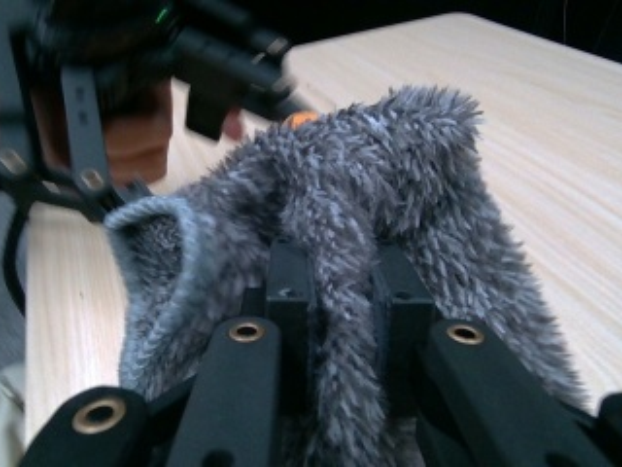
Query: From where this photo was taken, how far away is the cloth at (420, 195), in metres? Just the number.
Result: 0.09
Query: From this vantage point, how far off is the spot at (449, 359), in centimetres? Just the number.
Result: 6
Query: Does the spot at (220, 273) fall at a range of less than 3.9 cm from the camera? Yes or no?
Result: no
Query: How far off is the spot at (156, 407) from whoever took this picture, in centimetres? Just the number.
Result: 7
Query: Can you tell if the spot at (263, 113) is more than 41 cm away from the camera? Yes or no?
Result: no
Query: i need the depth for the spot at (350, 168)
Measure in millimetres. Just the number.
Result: 89
